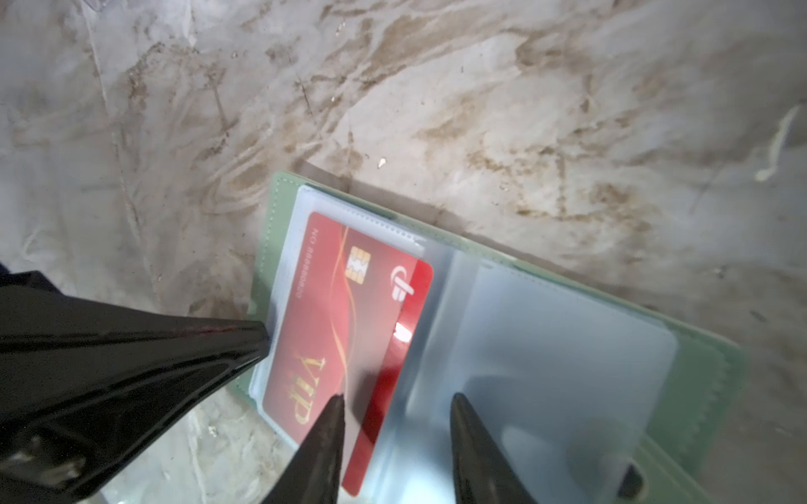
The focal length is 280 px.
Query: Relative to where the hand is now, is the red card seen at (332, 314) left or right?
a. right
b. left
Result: b
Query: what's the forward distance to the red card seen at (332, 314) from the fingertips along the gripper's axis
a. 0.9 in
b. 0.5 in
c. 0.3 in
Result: a
